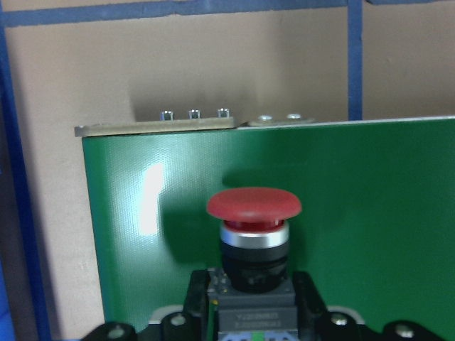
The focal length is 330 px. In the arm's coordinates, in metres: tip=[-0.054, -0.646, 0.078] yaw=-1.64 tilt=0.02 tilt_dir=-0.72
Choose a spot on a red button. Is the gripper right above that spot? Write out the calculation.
Red button: at (244, 204)
Spot straight below the gripper: (254, 289)
Gap right in the picture ≈ -0.005 m
Gap up in the picture ≈ 0.045 m
Picture right, in the arm's axes = (cos(yaw), sin(yaw)) = (cos(-1.64), sin(-1.64)) = (-0.069, -0.998)
Picture up, in the arm's axes = (-sin(yaw), cos(yaw)) = (0.998, -0.069)
Move = gap right × picture right + gap up × picture up = -0.005 × (-0.069, -0.998) + 0.045 × (0.998, -0.069) = (0.045, 0.002) m
New position = tip + move = (-0.054, -0.646) + (0.045, 0.002) = (-0.009, -0.644) m
Length of the move = √(0.045² + 0.002²) = 0.045 m
Lined up (within 0.02 m)? 0.045 ≥ 0.02, so no
